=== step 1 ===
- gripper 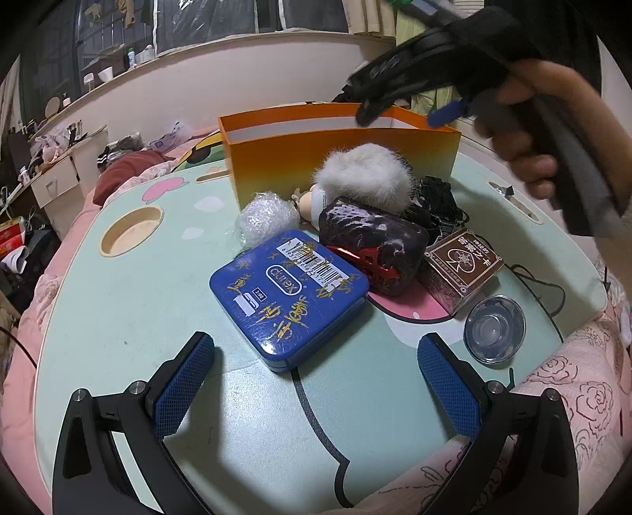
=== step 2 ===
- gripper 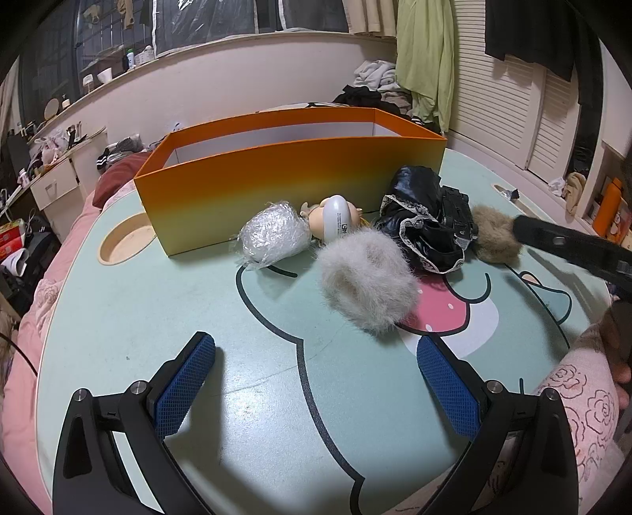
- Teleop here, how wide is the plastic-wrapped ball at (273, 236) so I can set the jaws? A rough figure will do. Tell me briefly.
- 4 cm
